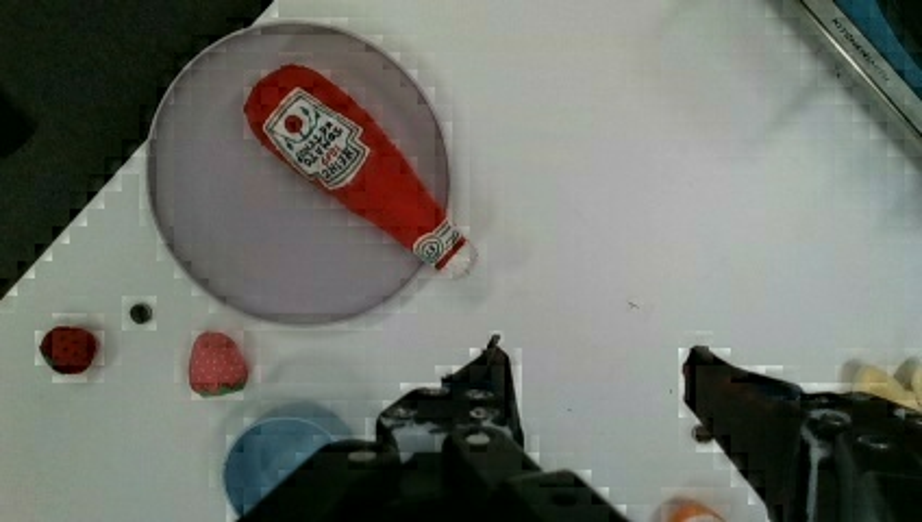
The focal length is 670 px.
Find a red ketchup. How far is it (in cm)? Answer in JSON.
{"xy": [312, 125], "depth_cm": 53.2}
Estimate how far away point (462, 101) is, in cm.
57.8
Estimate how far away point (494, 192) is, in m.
0.579
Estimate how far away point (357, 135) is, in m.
0.532
